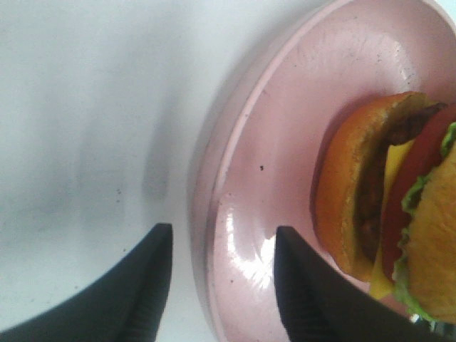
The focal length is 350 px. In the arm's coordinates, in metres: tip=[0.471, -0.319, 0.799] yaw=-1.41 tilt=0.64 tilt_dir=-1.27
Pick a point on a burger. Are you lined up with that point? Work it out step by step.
Burger: at (399, 206)
Where the gripper would land if it went straight down: (179, 216)
Offset right in the image ≈ 0.071 m
Offset up in the image ≈ 0.006 m
Image right, in the arm's axes = (cos(yaw), sin(yaw)) = (cos(-1.41), sin(-1.41)) = (0.160, -0.987)
Image up, in the arm's axes = (-sin(yaw), cos(yaw)) = (0.987, 0.160)
Move = offset right * image right + offset up * image up = 0.071 * (0.160, -0.987) + 0.006 * (0.987, 0.160) = (0.017, -0.069) m
New position = tip + move = (0.471, -0.319) + (0.017, -0.069) = (0.488, -0.388) m
Distance to move = sqrt(0.017^2 + (-0.069)^2) = 0.071 m
Lined up (within 0.02 m)? 0.071 >= 0.02, so no
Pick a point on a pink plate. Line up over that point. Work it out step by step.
Pink plate: at (285, 121)
Where the gripper would land if it went straight down: (179, 216)
Offset right in the image ≈ 0.051 m
Offset up in the image ≈ 0.035 m
Image right, in the arm's axes = (cos(yaw), sin(yaw)) = (cos(-1.41), sin(-1.41)) = (0.160, -0.987)
Image up, in the arm's axes = (-sin(yaw), cos(yaw)) = (0.987, 0.160)
Move = offset right * image right + offset up * image up = 0.051 * (0.160, -0.987) + 0.035 * (0.987, 0.160) = (0.043, -0.045) m
New position = tip + move = (0.471, -0.319) + (0.043, -0.045) = (0.514, -0.364) m
Distance to move = sqrt(0.043^2 + (-0.045)^2) = 0.062 m
Lined up to begin with (within 0.02 m)? 0.062 >= 0.02, so no
